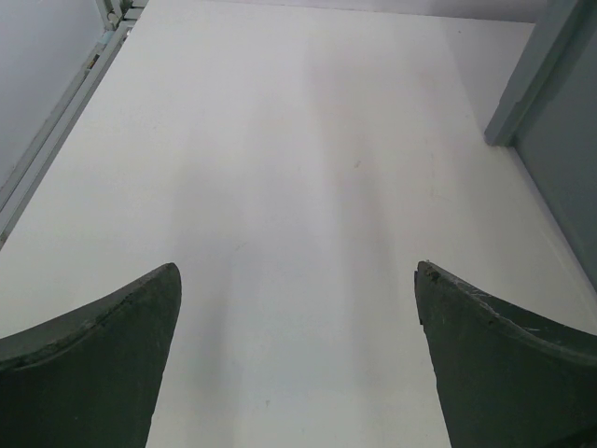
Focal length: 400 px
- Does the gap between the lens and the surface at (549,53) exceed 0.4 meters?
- No.
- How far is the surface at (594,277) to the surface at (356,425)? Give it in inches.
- Approx. 7.2 inches.
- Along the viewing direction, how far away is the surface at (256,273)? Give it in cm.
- Approx. 26.0 centimeters.
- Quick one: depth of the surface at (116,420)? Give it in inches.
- Approx. 3.8 inches.
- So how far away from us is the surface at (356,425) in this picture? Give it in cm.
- Approx. 20.9 centimeters.
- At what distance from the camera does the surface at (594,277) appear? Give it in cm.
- Approx. 25.7 centimeters.
